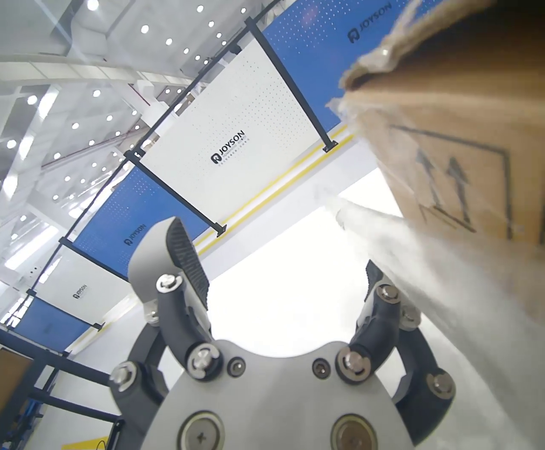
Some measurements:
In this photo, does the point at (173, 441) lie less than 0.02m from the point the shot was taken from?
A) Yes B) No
B
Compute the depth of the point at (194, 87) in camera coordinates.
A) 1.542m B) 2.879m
A
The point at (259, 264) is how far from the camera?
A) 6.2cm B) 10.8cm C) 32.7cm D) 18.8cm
C
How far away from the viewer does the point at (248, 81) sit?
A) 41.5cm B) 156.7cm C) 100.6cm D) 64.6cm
B
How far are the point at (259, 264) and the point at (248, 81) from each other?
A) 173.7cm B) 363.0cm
A
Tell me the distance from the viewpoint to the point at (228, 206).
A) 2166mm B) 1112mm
A
